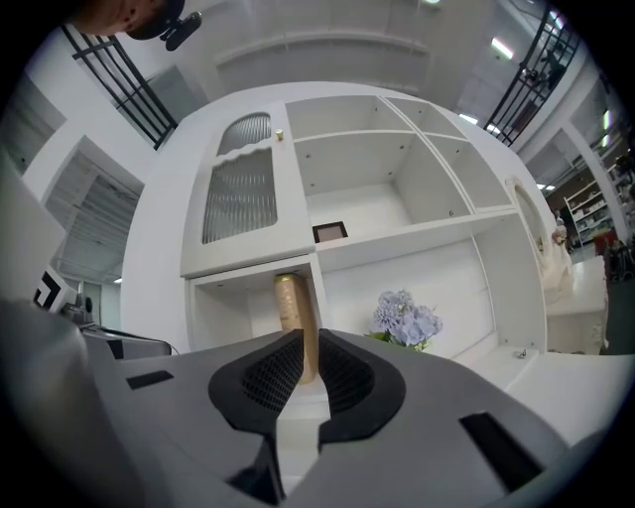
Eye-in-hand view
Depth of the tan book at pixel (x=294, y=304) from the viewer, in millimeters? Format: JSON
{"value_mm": 288}
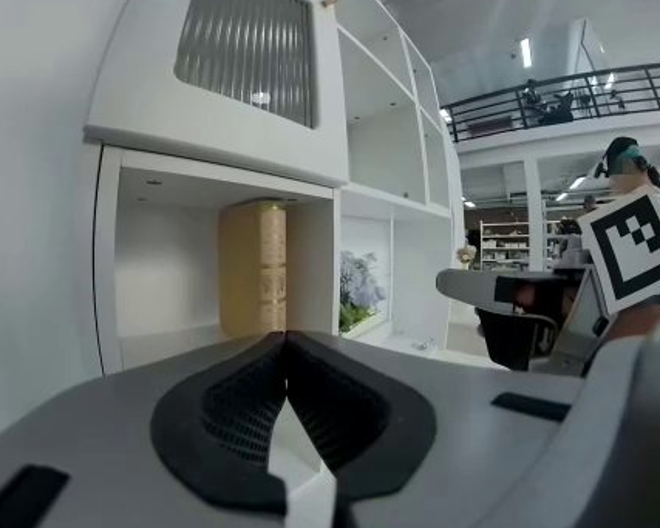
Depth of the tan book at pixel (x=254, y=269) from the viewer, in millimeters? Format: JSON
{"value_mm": 306}
